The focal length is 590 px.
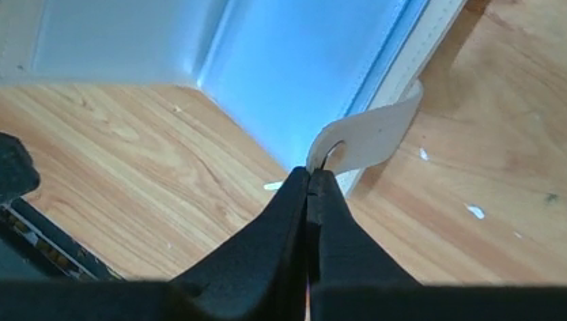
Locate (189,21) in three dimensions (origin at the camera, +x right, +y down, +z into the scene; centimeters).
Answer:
(-3.3, -5.0, 20.9)

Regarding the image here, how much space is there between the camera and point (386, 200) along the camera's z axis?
0.22 metres

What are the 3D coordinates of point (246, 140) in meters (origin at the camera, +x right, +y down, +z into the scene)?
(-0.014, -0.008, 0.242)

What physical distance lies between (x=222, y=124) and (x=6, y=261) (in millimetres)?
196

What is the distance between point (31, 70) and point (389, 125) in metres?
0.12

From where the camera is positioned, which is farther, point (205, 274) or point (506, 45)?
point (506, 45)

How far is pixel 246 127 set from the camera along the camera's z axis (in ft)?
0.72

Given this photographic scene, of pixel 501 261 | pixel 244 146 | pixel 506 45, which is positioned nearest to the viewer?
pixel 506 45

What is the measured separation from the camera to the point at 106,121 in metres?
0.28

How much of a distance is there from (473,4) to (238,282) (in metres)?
0.13

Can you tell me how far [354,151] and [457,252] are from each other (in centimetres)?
7.5

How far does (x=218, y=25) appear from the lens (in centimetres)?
21.2

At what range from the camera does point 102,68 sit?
21.2 centimetres

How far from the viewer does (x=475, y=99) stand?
186 millimetres

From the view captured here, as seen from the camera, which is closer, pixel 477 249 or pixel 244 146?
pixel 477 249

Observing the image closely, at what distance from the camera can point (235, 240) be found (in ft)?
0.33

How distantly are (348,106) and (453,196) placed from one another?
0.05 meters

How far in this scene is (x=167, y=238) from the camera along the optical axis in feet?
0.94

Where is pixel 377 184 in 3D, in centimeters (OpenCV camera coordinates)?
(3.5, 0.9, 21.6)

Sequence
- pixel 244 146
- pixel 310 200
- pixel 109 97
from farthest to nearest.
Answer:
pixel 109 97
pixel 244 146
pixel 310 200

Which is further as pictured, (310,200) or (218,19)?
(218,19)

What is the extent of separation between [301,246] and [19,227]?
12.05 inches

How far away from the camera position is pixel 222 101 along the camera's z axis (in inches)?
8.71
